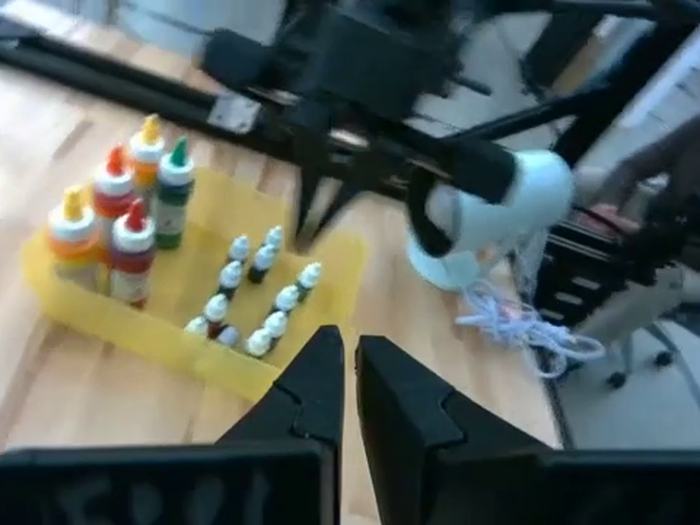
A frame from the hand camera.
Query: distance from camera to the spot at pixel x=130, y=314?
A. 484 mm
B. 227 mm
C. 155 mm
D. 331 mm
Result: D
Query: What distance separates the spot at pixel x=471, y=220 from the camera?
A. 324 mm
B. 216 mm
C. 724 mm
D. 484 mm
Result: D
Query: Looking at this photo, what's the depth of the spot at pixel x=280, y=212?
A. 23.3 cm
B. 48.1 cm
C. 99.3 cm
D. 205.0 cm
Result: B
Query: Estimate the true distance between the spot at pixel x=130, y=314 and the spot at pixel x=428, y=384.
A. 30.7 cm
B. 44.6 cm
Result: A
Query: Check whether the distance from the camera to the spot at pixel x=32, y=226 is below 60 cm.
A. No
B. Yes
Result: B
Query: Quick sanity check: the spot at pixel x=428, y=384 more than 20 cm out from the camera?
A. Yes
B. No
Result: B
